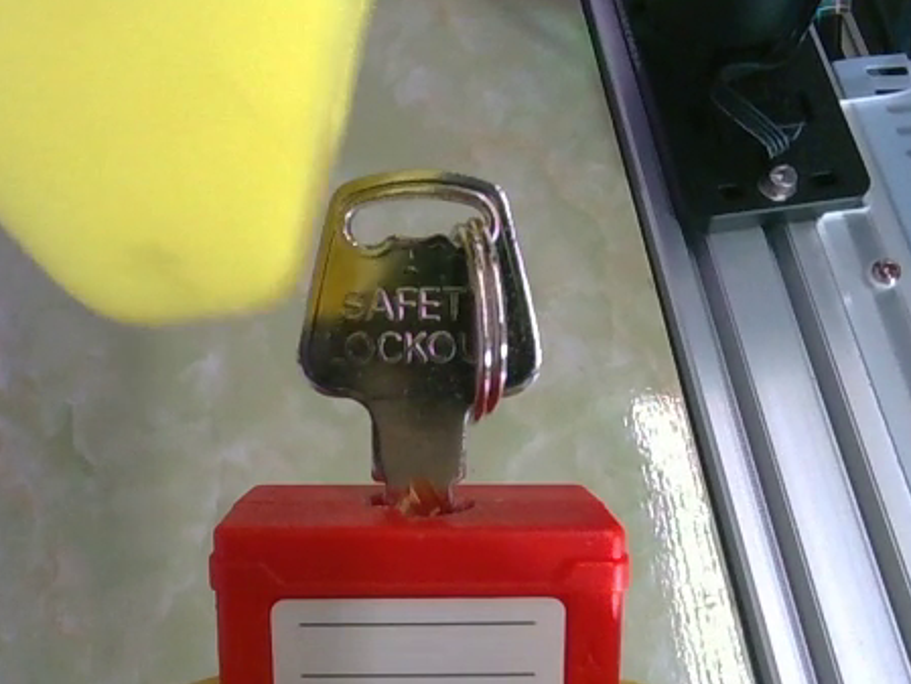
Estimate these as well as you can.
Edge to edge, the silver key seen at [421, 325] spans 0.023 meters.
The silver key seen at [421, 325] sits 0.079 meters from the camera.
